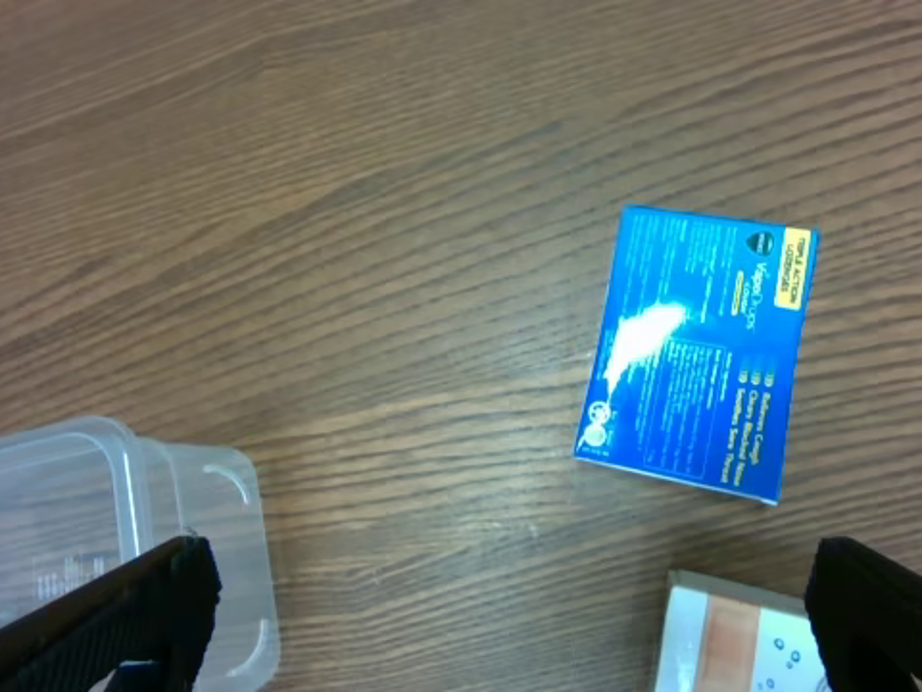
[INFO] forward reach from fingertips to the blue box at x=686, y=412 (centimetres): 15.1
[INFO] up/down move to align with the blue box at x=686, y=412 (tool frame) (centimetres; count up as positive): -6.1
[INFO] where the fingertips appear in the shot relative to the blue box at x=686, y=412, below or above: below
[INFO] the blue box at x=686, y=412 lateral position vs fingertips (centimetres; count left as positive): -7.5
